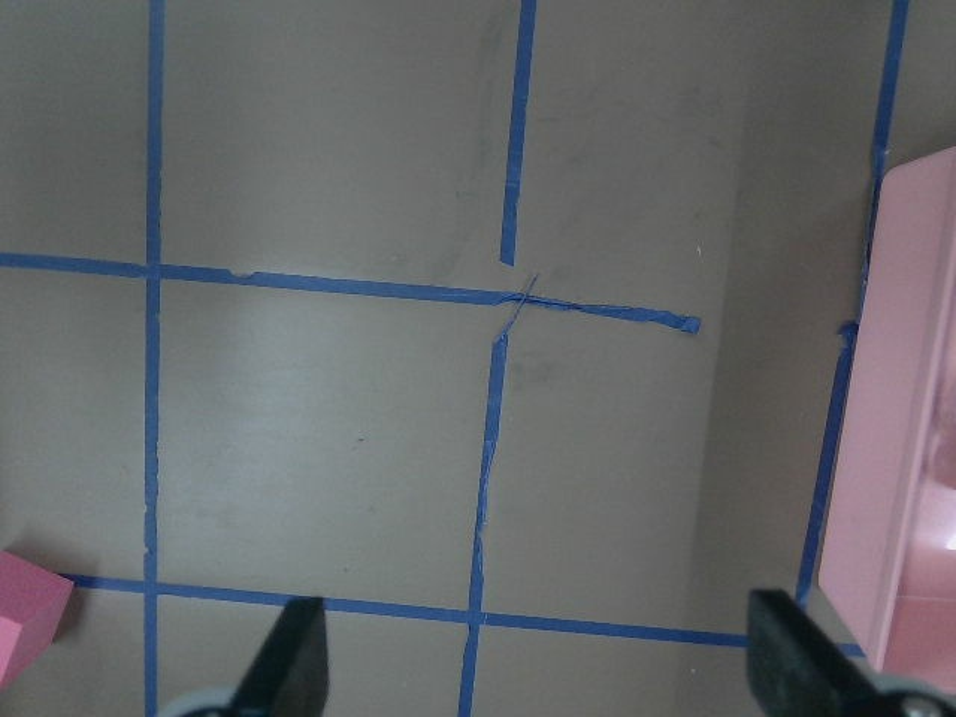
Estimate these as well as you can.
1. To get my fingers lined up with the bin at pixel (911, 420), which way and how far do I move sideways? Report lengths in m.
right 0.227m
